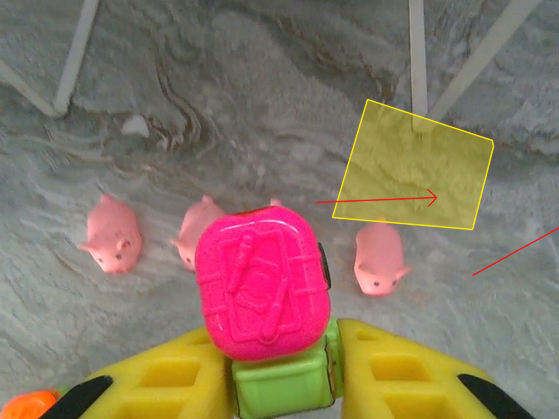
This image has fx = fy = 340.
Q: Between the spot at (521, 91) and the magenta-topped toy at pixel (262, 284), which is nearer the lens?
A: the magenta-topped toy at pixel (262, 284)
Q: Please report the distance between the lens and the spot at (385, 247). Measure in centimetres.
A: 21.1 cm
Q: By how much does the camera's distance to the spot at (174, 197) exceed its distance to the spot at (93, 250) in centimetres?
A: 3.7 cm
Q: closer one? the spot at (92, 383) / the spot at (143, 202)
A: the spot at (92, 383)
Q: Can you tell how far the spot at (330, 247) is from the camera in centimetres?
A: 23.7 cm
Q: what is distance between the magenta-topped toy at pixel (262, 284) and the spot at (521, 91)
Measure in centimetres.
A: 30.5 cm
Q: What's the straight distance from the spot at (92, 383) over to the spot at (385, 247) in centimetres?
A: 17.9 cm
